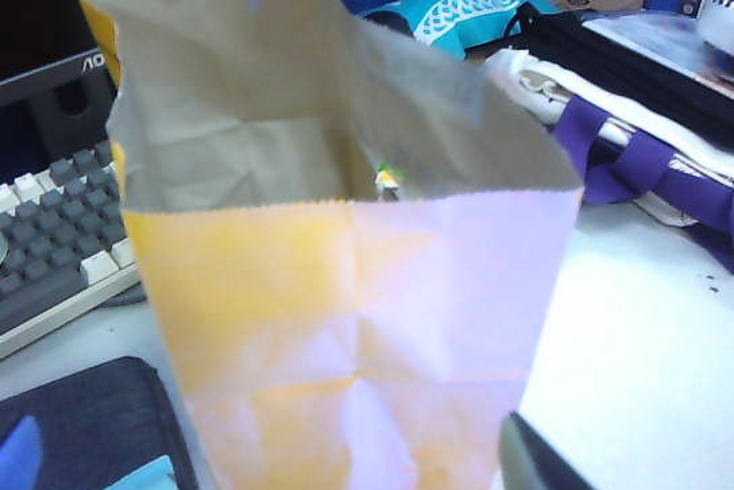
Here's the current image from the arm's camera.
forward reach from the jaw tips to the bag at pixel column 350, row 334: 2 in.
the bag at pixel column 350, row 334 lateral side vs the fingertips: Right.
